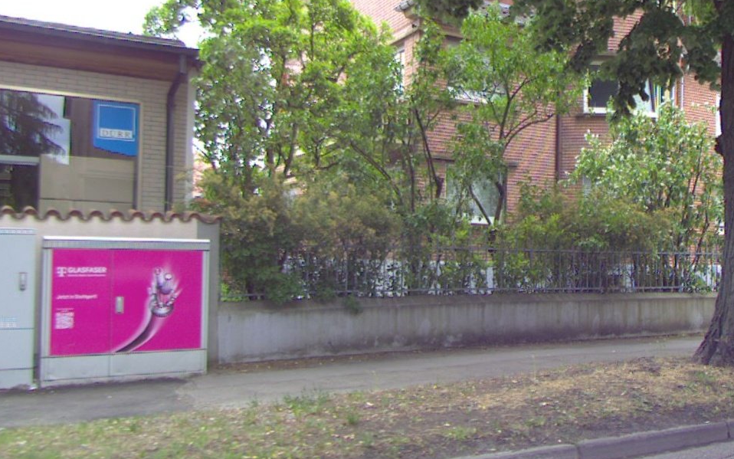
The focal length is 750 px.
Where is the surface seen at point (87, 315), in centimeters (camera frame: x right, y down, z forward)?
(-296, 89, 850)

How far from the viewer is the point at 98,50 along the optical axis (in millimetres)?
10886

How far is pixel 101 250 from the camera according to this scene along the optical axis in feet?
28.1

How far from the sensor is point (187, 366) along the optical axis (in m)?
8.91

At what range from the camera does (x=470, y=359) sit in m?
9.51

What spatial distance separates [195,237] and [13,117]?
802cm

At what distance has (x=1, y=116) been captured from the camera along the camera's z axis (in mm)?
15099

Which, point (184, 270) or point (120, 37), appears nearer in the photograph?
point (184, 270)

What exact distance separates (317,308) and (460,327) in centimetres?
229

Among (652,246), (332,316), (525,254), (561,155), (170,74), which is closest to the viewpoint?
(332,316)

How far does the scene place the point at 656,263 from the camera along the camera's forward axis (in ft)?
44.2

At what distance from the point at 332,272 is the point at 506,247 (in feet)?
9.21

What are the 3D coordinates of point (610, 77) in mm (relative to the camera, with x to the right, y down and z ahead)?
(2778, -1677, 8371)

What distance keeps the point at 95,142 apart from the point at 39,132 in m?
6.71

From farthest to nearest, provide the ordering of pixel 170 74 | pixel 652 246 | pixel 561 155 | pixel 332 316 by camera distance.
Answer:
pixel 561 155 → pixel 652 246 → pixel 170 74 → pixel 332 316

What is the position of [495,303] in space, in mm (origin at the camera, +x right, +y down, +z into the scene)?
(1979, 1082, 11416)

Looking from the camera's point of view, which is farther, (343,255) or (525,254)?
(525,254)

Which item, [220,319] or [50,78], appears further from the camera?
[50,78]

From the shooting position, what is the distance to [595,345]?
10517 mm

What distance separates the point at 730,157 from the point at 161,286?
6541 millimetres

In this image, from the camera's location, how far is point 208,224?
9647mm

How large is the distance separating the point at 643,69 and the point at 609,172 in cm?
601

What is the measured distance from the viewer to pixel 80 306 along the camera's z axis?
27.8ft
